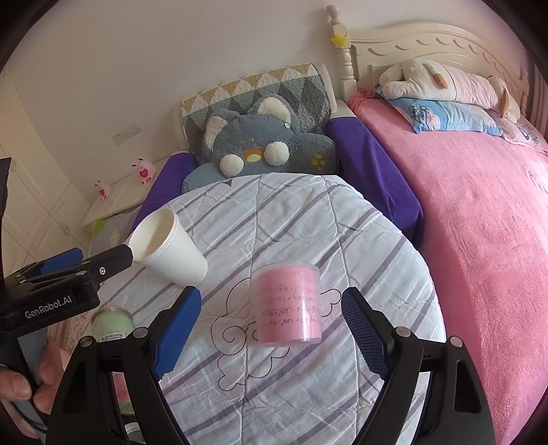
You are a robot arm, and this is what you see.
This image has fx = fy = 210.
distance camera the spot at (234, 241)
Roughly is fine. Roughly 29 centimeters
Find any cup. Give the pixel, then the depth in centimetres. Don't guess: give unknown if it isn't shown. (171, 253), 20 centimeters
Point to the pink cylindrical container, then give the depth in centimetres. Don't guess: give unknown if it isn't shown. (286, 305), 16 centimeters
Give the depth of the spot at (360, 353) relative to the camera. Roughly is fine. Roughly 16 centimeters
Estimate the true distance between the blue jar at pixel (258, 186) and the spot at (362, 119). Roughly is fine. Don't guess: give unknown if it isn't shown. unknown
